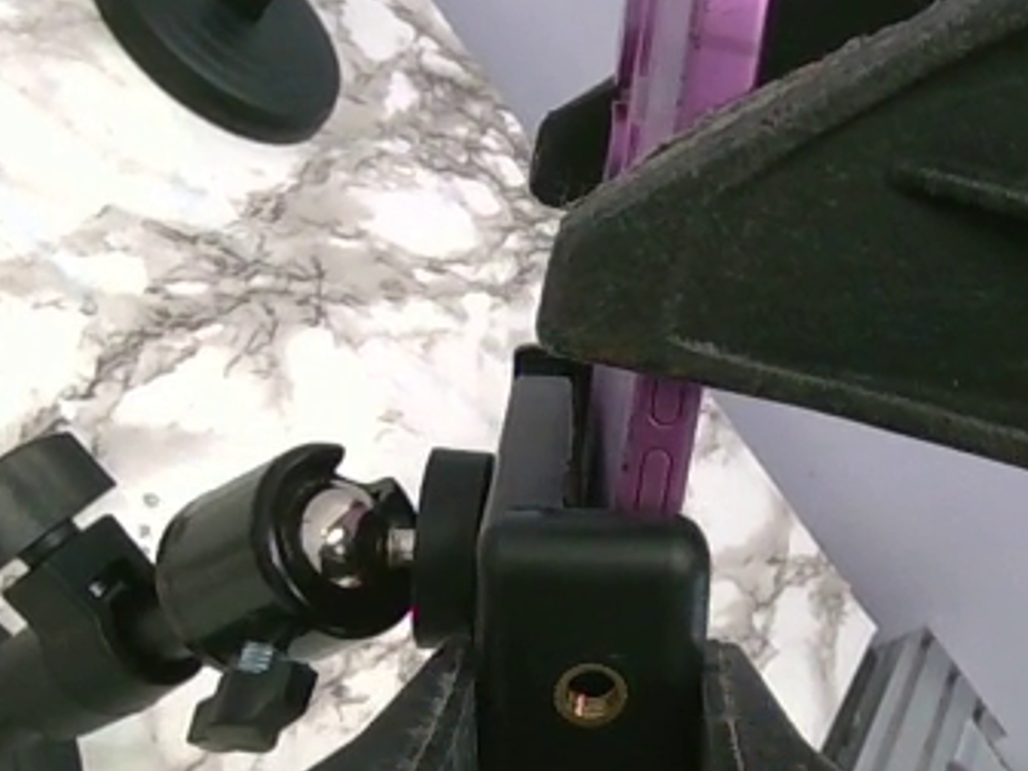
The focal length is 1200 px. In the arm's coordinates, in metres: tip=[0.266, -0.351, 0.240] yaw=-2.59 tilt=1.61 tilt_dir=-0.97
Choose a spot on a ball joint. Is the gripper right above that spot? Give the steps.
Ball joint: at (319, 536)
Going straight down, the gripper lands at: (595, 668)
Error right in the picture ≈ -0.028 m
Error up in the picture ≈ 0.020 m
Picture right, in the arm's axes = (cos(yaw), sin(yaw)) = (cos(-2.59), sin(-2.59)) = (-0.852, -0.524)
Picture up, in the arm's axes = (-sin(yaw), cos(yaw)) = (0.524, -0.852)
Move = error right × picture right + error up × picture up = -0.028 × (-0.852, -0.524) + 0.020 × (0.524, -0.852) = (0.034, -0.002) m
Target = tip + move = (0.266, -0.351) + (0.034, -0.002) = (0.300, -0.353) m
Distance to move = √(0.034² + (-0.002)²) = 0.034 m
Lined up (within 0.02 m)? 0.034 ≥ 0.02, so no
